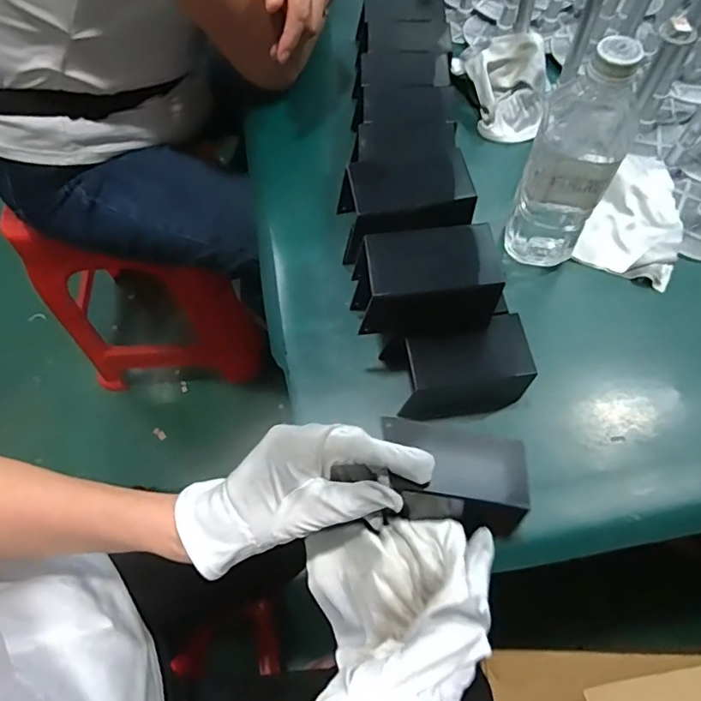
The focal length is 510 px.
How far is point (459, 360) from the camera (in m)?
0.384
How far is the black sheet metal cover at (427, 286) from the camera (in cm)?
38.8
